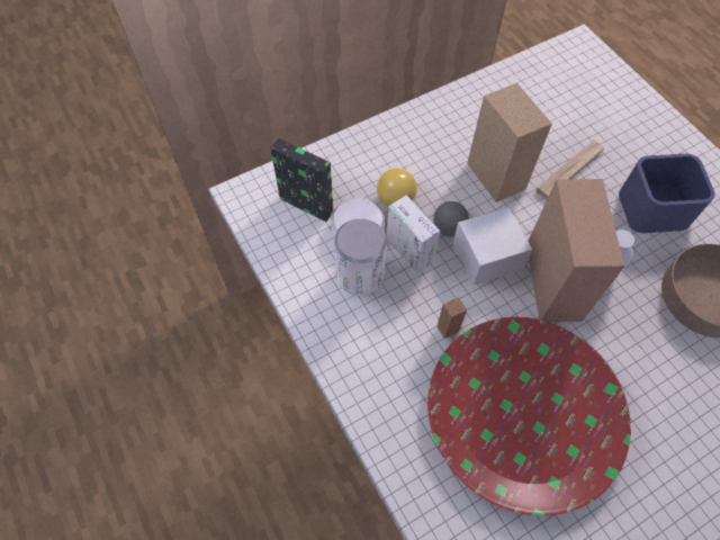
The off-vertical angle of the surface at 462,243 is 2 deg.
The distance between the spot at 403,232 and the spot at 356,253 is 10 cm.
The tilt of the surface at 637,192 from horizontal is 90 deg.
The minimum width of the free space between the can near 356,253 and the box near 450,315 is 11 cm.
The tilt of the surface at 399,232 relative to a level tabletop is 90 deg.
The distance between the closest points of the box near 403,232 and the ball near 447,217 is 3 cm.
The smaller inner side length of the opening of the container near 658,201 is 8 cm.
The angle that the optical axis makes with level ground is 61 deg.
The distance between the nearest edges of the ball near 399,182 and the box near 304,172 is 7 cm.
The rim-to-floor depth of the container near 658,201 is 7 cm.
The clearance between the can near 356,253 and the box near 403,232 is 4 cm.
